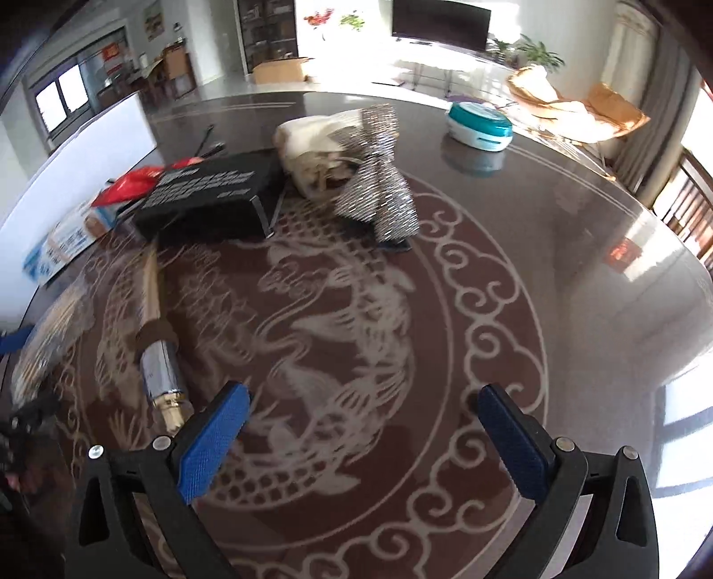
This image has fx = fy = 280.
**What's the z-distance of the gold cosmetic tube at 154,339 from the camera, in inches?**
around 4.2 inches

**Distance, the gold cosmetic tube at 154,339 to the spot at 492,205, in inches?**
around 9.1 inches

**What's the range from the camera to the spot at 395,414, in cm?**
around 10.9 centimeters

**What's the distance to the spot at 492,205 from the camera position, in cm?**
around 17.8 centimeters

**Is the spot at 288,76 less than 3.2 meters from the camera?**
yes

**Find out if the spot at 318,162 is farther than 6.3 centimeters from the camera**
yes

